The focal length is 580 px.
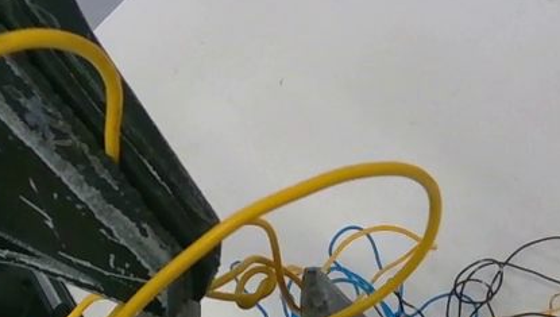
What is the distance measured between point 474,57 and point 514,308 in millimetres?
202

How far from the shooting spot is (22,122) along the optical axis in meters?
0.088

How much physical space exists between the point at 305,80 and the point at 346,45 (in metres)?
0.047

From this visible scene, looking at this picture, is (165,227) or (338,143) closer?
(165,227)

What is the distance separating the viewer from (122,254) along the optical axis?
0.319 ft

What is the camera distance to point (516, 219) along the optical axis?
0.387 m

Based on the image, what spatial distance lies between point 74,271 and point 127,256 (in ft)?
0.050

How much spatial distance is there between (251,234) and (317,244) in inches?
2.37

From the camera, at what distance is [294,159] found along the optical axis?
1.611ft

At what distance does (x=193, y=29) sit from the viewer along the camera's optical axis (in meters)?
0.642

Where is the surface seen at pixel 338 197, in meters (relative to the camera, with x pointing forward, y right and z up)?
(0.454, 0.045, -0.031)

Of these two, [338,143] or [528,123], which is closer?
[528,123]

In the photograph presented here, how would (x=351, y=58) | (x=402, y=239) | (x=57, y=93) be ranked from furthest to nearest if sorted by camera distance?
(x=351, y=58)
(x=402, y=239)
(x=57, y=93)

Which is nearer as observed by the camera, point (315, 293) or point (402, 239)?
point (315, 293)

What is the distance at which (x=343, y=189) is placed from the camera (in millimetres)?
456

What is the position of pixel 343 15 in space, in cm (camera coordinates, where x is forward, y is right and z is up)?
(55.4, 5.8, 13.0)

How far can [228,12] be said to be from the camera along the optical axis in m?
0.629

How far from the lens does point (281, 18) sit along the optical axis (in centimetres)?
58.8

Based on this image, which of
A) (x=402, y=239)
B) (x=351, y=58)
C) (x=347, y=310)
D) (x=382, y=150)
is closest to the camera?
(x=347, y=310)

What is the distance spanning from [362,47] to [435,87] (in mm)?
84

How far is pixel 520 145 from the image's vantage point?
1.359ft

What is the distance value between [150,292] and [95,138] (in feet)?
0.085

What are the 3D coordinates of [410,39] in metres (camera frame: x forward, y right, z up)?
(0.504, 0.109, 0.098)
